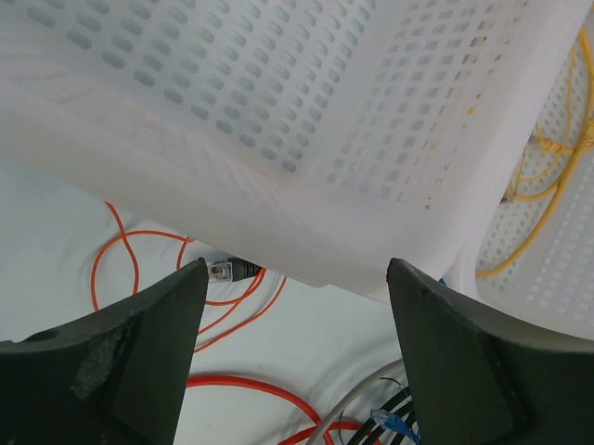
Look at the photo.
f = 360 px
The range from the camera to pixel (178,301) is 115 mm.
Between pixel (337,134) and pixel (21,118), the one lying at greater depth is pixel (337,134).
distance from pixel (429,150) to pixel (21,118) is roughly 170 mm
